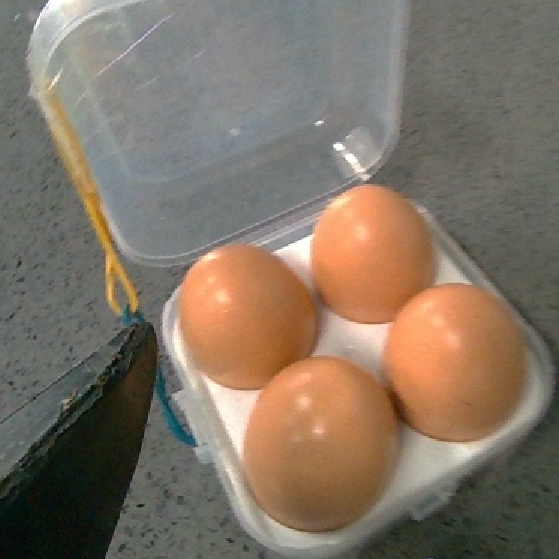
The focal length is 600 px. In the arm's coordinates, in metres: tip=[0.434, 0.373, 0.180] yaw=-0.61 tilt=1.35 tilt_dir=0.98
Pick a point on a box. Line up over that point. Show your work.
Box: at (528, 397)
Spot straight below the gripper: (389, 522)
Error right in the image ~ 0.043 m
Error up in the image ~ 0.033 m
Image right, in the arm's axes = (cos(yaw), sin(yaw)) = (cos(-0.61), sin(-0.61)) = (0.820, -0.573)
Image up, in the arm's axes = (-sin(yaw), cos(yaw)) = (0.573, 0.820)
Move = error right * image right + error up * image up = 0.043 * (0.820, -0.573) + 0.033 * (0.573, 0.820) = (0.054, 0.002) m
Target = tip + move = (0.434, 0.373) + (0.054, 0.002) = (0.488, 0.375) m
Length of the move = sqrt(0.054**2 + 0.002**2) = 0.054 m
Lined up before moving (within 0.02 m)? 0.054 >= 0.02, so no
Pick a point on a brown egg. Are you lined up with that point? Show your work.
Brown egg: at (318, 439)
Spot straight below the gripper: (389, 522)
Error right in the image ~ -0.017 m
Error up in the image ~ 0.012 m
Image right, in the arm's axes = (cos(yaw), sin(yaw)) = (cos(-0.61), sin(-0.61)) = (0.820, -0.573)
Image up, in the arm's axes = (-sin(yaw), cos(yaw)) = (0.573, 0.820)
Move = error right * image right + error up * image up = -0.017 * (0.820, -0.573) + 0.012 * (0.573, 0.820) = (-0.007, 0.020) m
Target = tip + move = (0.434, 0.373) + (-0.007, 0.020) = (0.427, 0.393) m
Length of the move = sqrt((-0.007)**2 + 0.020**2) = 0.021 m
Lined up (within 0.02 m)? 0.021 >= 0.02, so no
